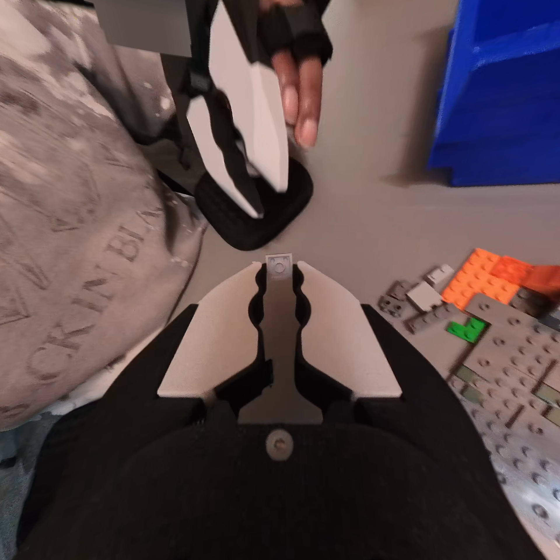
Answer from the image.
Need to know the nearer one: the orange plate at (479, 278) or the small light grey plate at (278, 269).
The small light grey plate is closer to the camera.

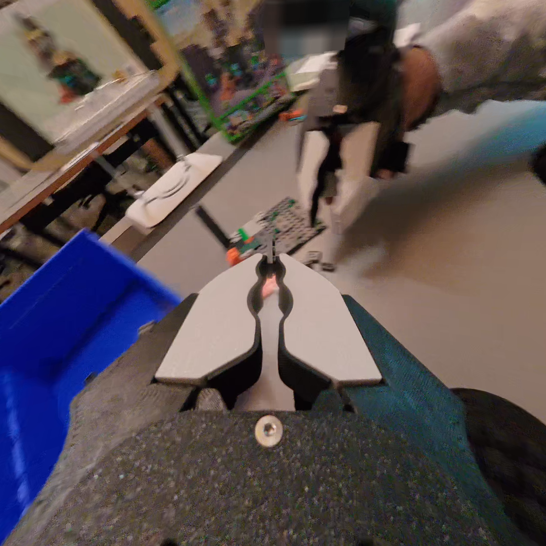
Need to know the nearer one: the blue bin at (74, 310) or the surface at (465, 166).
The surface at (465, 166) is closer to the camera.

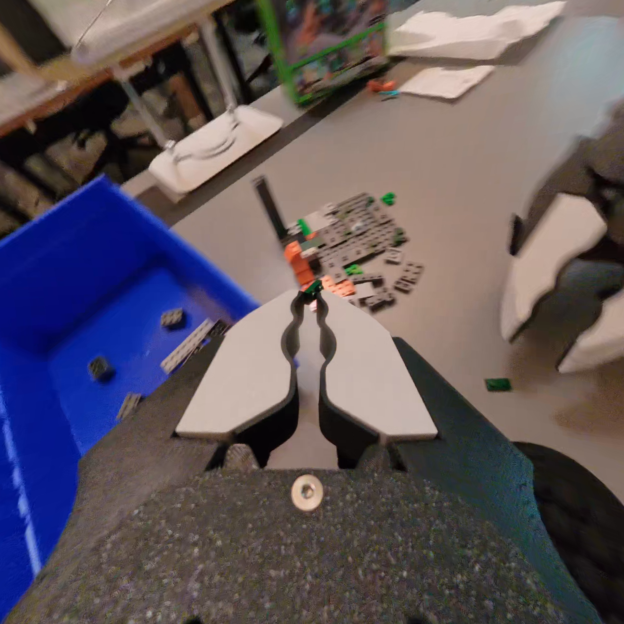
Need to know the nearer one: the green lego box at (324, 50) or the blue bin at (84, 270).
The blue bin is closer to the camera.

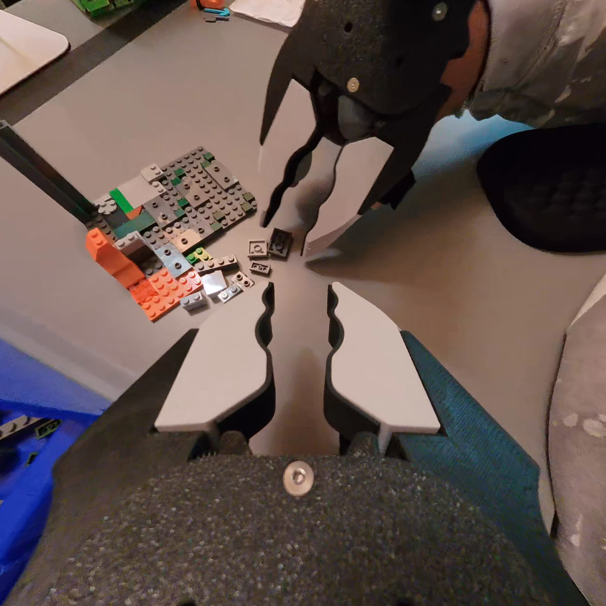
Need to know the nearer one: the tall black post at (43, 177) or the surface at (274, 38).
The tall black post at (43, 177) is closer to the camera.

